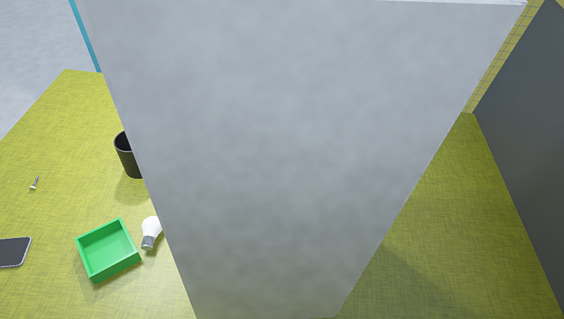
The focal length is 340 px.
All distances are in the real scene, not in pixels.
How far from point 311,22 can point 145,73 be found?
0.114 metres

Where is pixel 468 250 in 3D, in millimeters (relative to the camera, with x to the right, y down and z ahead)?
(450, 220, 818)

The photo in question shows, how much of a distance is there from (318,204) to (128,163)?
63.2cm

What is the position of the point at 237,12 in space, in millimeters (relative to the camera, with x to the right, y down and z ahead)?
(-27, -88, 203)

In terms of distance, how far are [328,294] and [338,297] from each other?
0.029 meters

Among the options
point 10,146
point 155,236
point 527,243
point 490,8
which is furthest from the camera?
point 10,146

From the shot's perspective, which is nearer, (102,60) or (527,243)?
(102,60)

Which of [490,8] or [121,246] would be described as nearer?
[490,8]

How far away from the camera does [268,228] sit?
400mm

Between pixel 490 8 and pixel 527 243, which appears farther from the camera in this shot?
pixel 527 243

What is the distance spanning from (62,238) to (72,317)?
0.187m

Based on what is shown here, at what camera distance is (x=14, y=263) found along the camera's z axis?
2.338ft

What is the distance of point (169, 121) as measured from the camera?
26.2cm

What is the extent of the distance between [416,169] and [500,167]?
831 millimetres

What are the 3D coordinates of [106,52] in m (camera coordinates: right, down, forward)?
(-0.111, -0.067, 0.215)

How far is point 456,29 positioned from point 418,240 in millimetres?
700

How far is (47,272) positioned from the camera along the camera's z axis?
0.714 metres

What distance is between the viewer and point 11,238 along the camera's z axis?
748 mm

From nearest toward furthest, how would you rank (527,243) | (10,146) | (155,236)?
(155,236) → (527,243) → (10,146)

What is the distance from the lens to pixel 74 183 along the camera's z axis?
865mm

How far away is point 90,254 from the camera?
743 millimetres

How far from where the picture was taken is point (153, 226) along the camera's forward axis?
75.5 centimetres

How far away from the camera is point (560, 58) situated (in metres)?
0.817
